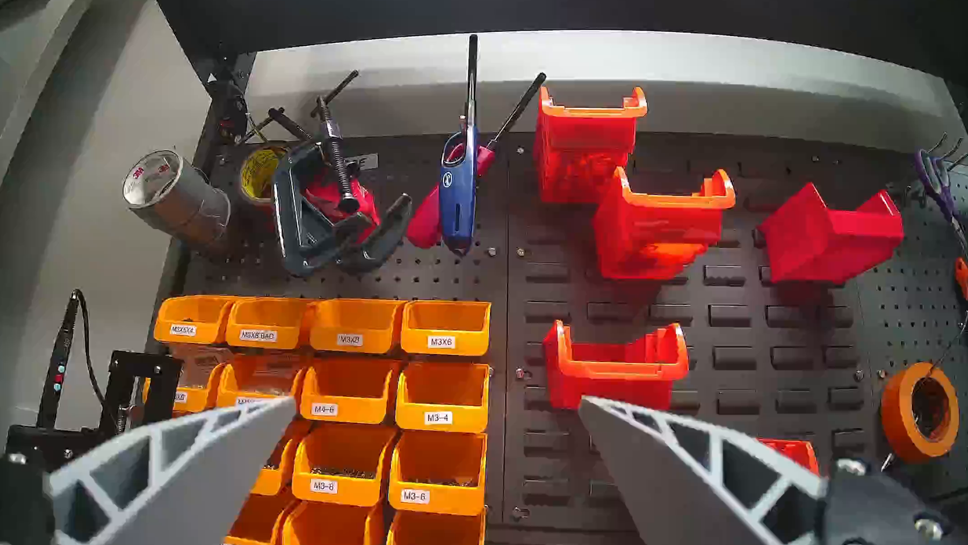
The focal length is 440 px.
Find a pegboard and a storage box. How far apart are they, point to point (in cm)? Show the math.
Pegboard: pixel (788, 362), depth ≈ 46.8 cm
Storage box: pixel (438, 394), depth ≈ 46.7 cm
Difference across the image ≈ 41.1 cm
Depth difference = 46.8 − 46.7 = 0.1 cm
Distance = √(difference across the image² + depth difference²) = √(41.1² + 0.1²) = 41.1 cm
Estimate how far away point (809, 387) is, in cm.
45.6
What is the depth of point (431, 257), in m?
0.568
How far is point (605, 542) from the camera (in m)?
0.440
